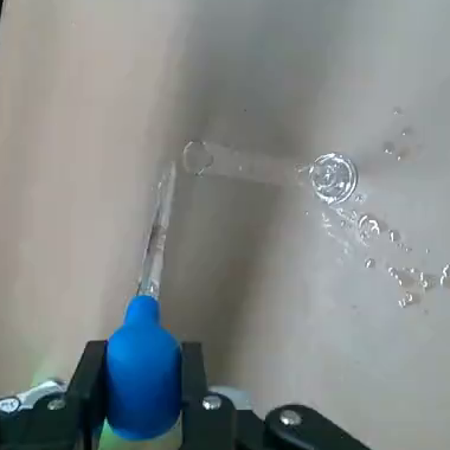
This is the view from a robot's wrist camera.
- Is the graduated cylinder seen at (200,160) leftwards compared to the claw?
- no
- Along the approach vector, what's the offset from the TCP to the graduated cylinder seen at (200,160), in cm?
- 23.3 centimetres
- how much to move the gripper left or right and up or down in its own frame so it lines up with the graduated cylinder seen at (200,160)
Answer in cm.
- 3.1 centimetres to the right, 6.4 centimetres up
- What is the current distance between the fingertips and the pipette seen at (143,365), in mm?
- 24 millimetres
